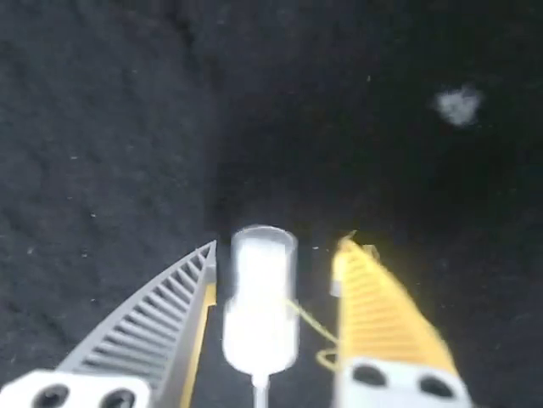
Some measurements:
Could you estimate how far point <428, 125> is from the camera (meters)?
Approx. 0.111 meters
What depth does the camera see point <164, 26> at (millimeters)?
Approx. 108 millimeters
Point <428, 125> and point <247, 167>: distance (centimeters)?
Approx. 5.4 centimeters
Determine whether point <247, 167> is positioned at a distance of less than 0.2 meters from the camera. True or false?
True
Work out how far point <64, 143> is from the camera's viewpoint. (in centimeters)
Approx. 12.2 centimeters
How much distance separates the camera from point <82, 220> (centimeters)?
Approx. 13.2 centimeters
